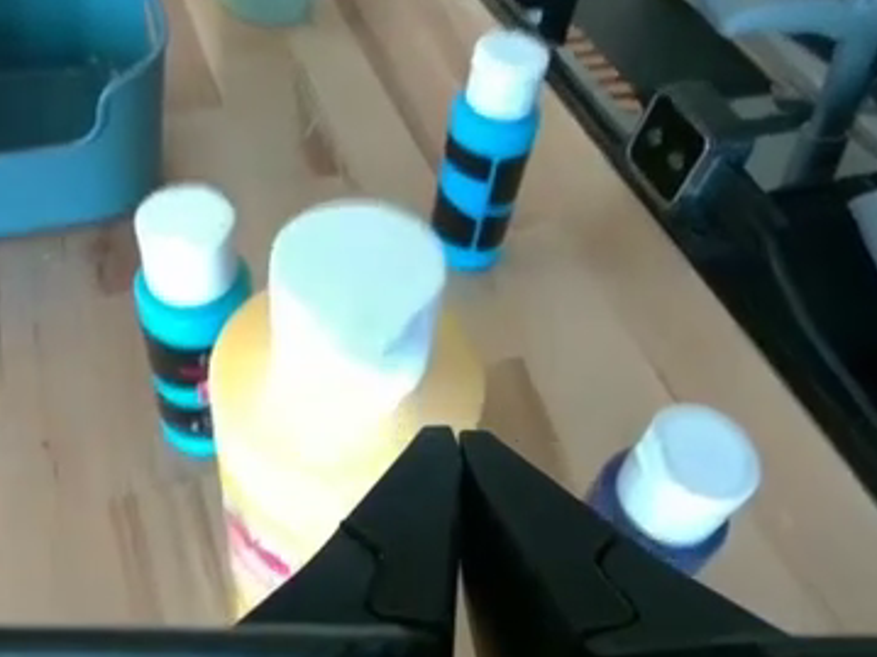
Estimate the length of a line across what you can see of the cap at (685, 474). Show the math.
Actual size ≈ 2.5 cm
Edges: (644, 436), (730, 515)
Size in pixels = √((730 - 644)² + (515 - 436)²) = 117 px
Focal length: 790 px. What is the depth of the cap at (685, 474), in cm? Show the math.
Distance = focal length · actual size / size in pixels = 790 · 2.5 / 117 = 16.9 cm
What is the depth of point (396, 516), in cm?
7.8
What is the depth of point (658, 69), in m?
2.097
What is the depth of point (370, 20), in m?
0.480
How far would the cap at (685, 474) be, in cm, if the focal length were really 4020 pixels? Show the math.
Distance = focal length · actual size / size in pixels = 4020 · 2.5 / 117 = 85.9 cm
